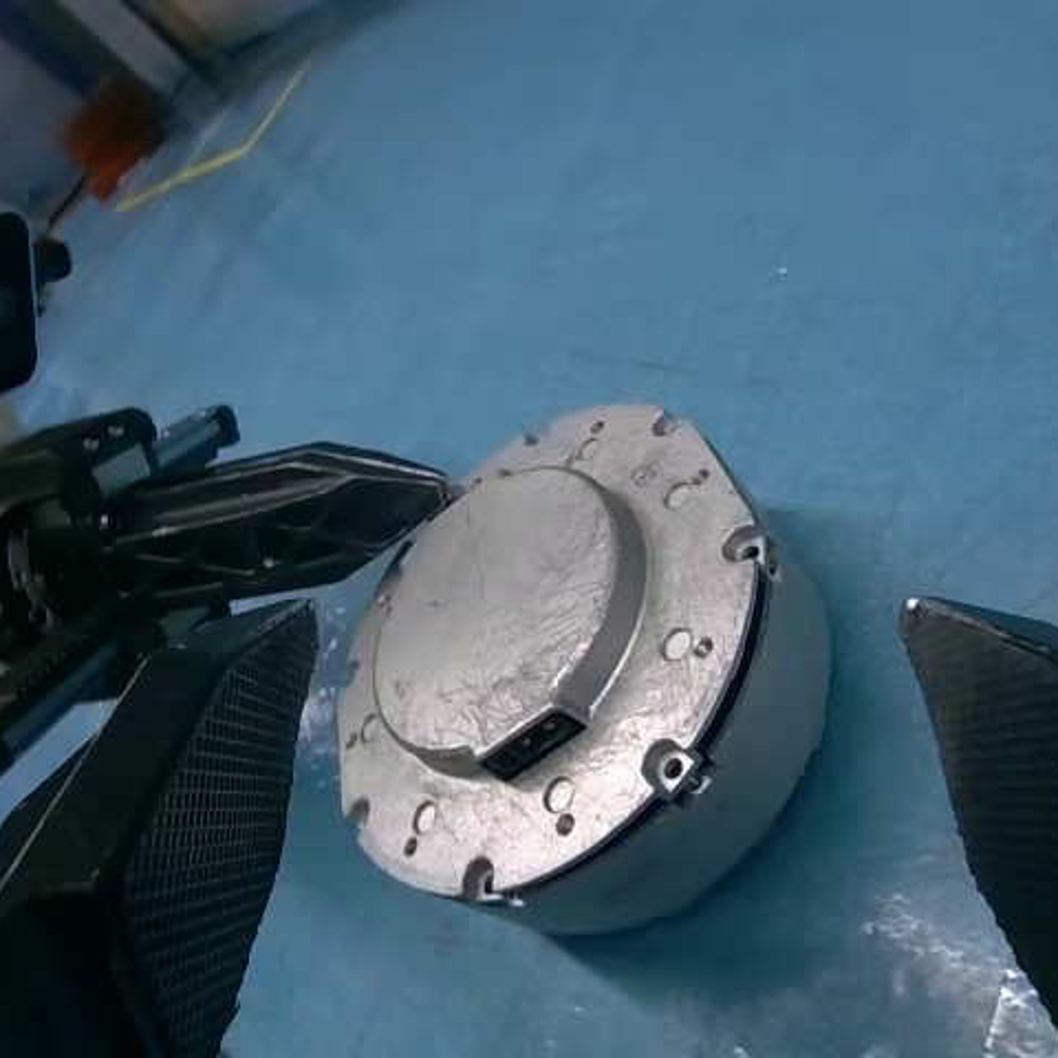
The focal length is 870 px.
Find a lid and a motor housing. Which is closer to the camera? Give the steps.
Lid: pixel (514, 598), depth: about 15.5 cm
Motor housing: pixel (699, 774), depth: about 13.1 cm
Compare the depths: 13.1 < 15.5
Answer: motor housing
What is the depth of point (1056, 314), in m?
0.180
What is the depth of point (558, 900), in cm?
13.9
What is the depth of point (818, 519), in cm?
19.0
